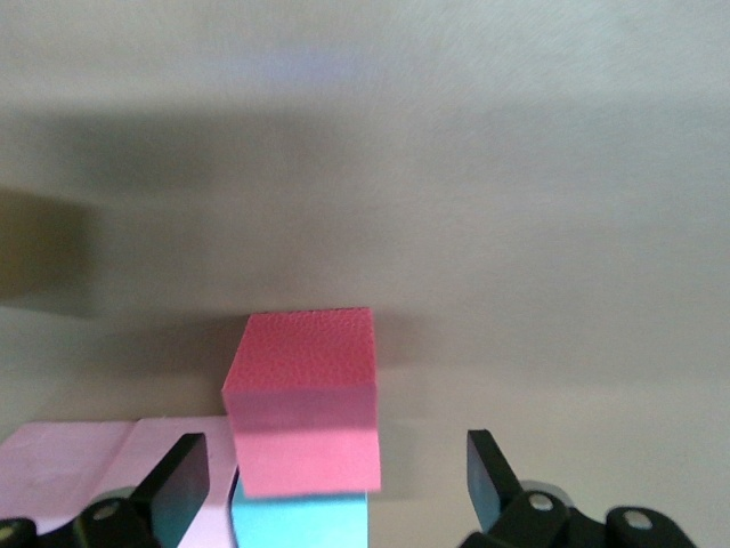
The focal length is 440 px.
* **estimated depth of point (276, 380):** 7 inches
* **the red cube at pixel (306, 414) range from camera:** 7 inches
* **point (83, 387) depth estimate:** 9 inches
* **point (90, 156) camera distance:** 7 inches
